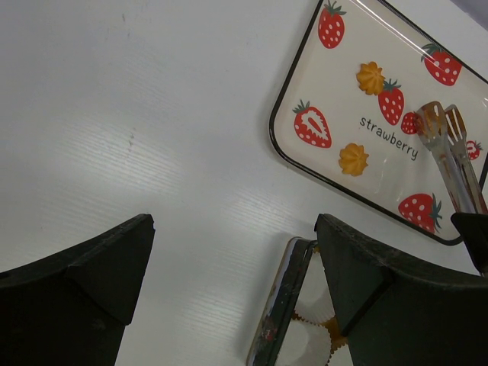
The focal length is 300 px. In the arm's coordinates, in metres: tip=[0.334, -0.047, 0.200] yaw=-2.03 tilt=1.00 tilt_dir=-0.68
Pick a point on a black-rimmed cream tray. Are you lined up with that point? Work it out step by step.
Black-rimmed cream tray: pixel (335, 76)
Going straight down, the gripper lands at: (187, 215)
Gap right in the picture ≈ 0.189 m
Gap up in the picture ≈ 0.177 m
Picture right, in the arm's axes = (cos(yaw), sin(yaw)) = (cos(-2.03), sin(-2.03)) = (-0.443, -0.896)
Picture up, in the arm's axes = (-sin(yaw), cos(yaw)) = (0.896, -0.443)
Move = gap right · picture right + gap up · picture up = 0.189 · (-0.443, -0.896) + 0.177 · (0.896, -0.443) = (0.075, -0.248) m
Goal = tip + move = (0.334, -0.047) + (0.075, -0.248) = (0.409, -0.295) m
Distance to move = √(0.075² + (-0.248)²) = 0.259 m
Lined up (within 0.02 m)? 0.259 ≥ 0.02, so no
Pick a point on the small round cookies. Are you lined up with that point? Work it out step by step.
Small round cookies: pixel (354, 158)
Going straight down, the gripper lands at: (187, 215)
Gap right in the picture ≈ 0.217 m
Gap up in the picture ≈ 0.071 m
Picture right, in the arm's axes = (cos(yaw), sin(yaw)) = (cos(-2.03), sin(-2.03)) = (-0.443, -0.896)
Picture up, in the arm's axes = (-sin(yaw), cos(yaw)) = (0.896, -0.443)
Move = gap right · picture right + gap up · picture up = 0.217 · (-0.443, -0.896) + 0.071 · (0.896, -0.443) = (-0.033, -0.226) m
Goal = tip + move = (0.334, -0.047) + (-0.033, -0.226) = (0.301, -0.273) m
Distance to move = √((-0.033)² + (-0.226)²) = 0.228 m
Lined up (within 0.02 m)? 0.228 ≥ 0.02, so no
